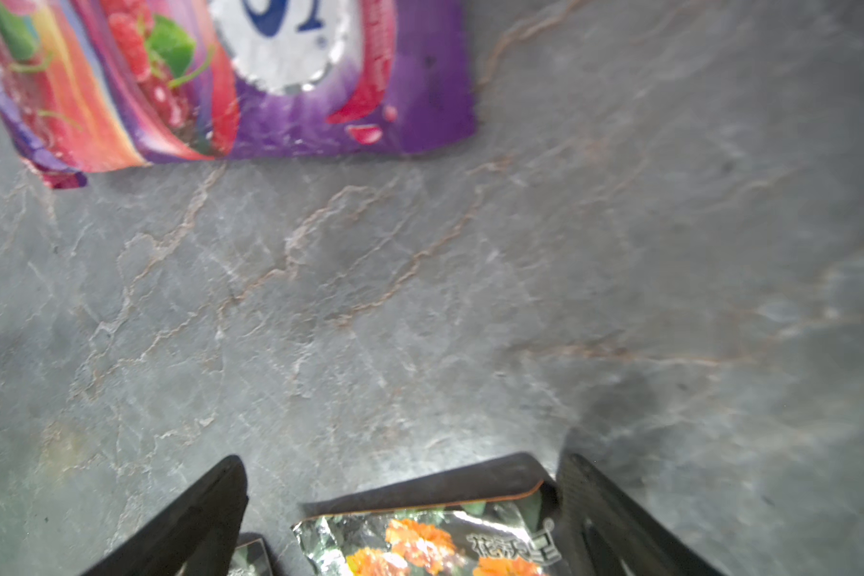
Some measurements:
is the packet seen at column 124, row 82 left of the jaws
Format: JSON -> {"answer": true}
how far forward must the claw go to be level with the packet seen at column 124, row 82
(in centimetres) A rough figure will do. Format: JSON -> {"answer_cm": 4}
